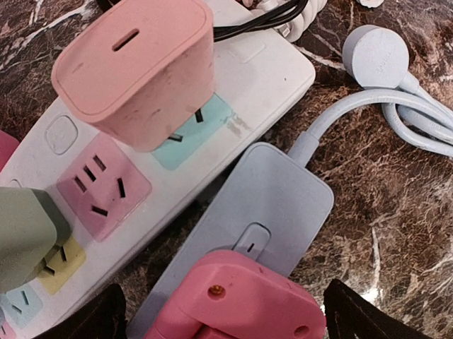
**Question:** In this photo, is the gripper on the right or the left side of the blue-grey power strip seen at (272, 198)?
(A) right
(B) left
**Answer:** B

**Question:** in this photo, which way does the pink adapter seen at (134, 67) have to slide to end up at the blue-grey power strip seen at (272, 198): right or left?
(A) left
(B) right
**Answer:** B

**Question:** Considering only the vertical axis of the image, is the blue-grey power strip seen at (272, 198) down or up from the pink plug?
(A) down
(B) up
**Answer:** B

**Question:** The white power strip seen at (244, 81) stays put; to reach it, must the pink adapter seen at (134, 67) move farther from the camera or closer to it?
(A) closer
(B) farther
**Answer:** B

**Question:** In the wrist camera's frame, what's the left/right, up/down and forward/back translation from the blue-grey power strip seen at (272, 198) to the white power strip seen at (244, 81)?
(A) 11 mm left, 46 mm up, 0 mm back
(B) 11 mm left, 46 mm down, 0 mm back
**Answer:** A

